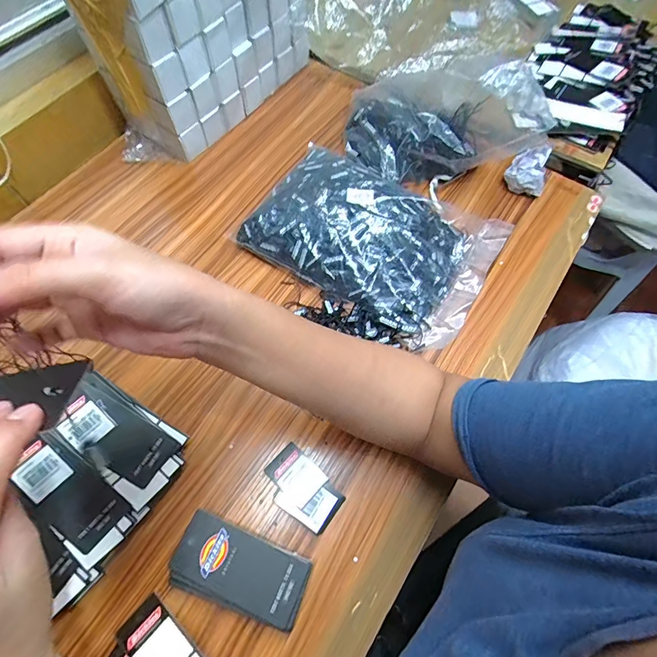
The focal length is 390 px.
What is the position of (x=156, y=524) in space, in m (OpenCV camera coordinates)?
(-0.155, 0.176, 0.353)

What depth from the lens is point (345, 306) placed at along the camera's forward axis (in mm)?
449

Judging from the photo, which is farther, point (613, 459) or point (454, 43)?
point (454, 43)

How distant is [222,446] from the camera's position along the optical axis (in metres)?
0.39

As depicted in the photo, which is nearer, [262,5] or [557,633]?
[557,633]

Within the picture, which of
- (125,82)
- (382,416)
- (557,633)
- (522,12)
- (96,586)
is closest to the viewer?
(557,633)

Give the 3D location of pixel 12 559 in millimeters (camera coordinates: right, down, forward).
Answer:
(-130, 95, 161)

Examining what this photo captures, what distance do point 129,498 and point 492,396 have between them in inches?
12.48

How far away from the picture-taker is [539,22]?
0.66 meters

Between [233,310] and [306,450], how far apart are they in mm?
212

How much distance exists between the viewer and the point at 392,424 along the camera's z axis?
306 mm

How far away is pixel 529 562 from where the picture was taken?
0.22 m

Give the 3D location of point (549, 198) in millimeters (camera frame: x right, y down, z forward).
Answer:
(294, -174, 521)

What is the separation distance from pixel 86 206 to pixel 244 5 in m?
0.32

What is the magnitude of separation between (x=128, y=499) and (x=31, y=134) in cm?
47.4

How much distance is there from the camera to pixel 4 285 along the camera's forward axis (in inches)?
6.59

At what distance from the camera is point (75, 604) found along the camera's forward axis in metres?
0.32

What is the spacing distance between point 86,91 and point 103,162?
92 millimetres

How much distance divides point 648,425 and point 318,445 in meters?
0.27

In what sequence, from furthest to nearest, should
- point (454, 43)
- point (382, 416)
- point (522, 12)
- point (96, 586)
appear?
point (522, 12) → point (454, 43) → point (96, 586) → point (382, 416)

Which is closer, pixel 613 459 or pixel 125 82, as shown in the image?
pixel 613 459

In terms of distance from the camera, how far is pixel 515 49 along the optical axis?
0.58 metres

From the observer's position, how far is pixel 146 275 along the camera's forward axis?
0.630ft
